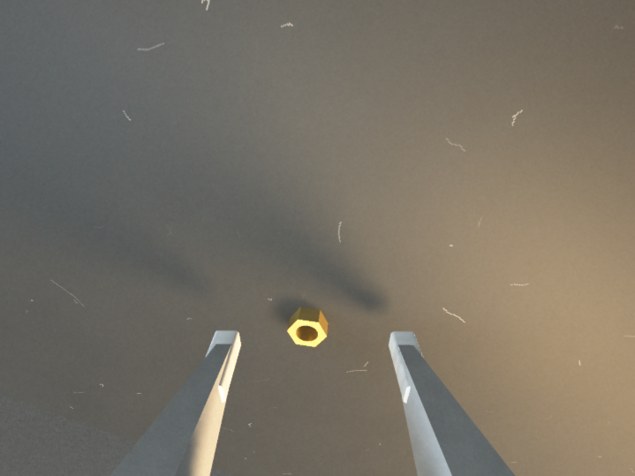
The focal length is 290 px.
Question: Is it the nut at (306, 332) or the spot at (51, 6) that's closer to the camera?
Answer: the spot at (51, 6)

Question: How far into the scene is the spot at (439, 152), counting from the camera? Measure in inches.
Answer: 3.9 in

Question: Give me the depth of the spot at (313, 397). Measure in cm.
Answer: 17.3 cm

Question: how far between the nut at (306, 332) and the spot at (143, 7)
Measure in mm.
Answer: 134 mm

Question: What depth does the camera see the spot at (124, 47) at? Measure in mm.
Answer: 92 mm

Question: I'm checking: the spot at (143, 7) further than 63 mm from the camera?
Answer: yes

